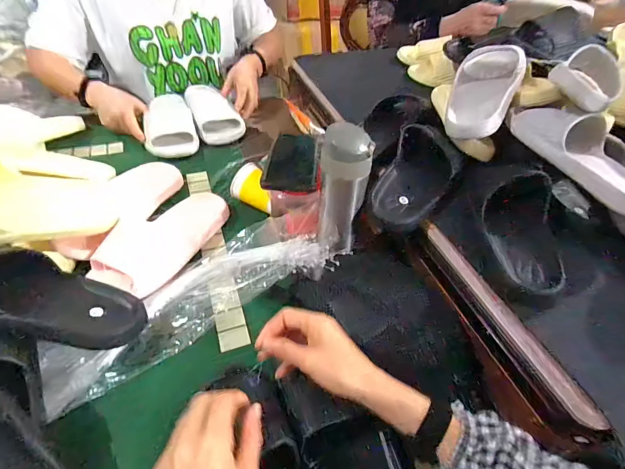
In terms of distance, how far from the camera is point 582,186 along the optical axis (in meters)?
0.450

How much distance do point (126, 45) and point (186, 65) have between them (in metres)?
0.134

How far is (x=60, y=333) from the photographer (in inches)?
16.86

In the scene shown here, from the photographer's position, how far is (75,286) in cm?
47.2

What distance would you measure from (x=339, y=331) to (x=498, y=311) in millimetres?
192

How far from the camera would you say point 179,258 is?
574 mm

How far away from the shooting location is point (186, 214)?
0.623 meters

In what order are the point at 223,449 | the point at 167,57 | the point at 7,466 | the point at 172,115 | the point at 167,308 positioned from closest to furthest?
the point at 223,449 → the point at 7,466 → the point at 167,308 → the point at 172,115 → the point at 167,57

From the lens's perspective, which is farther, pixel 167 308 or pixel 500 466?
pixel 167 308

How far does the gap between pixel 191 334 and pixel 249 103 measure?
1.908ft

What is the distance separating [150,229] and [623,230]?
68.9cm

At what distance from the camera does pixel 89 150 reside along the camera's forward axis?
2.548ft

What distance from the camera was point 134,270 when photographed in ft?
1.759

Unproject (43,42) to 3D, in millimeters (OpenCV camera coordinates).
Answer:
(-602, -433, 855)

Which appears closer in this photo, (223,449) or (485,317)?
(223,449)

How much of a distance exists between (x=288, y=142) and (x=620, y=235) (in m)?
0.471

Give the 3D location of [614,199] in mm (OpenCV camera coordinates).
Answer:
(381, -44, 420)

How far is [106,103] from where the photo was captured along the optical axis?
0.774 metres

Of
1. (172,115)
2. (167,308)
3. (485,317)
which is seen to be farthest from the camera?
(172,115)

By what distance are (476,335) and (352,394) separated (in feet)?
0.639

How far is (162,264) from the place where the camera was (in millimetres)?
559

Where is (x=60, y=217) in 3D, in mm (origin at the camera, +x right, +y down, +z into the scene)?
(-358, -25, 542)

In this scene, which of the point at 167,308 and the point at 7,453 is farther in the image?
the point at 167,308
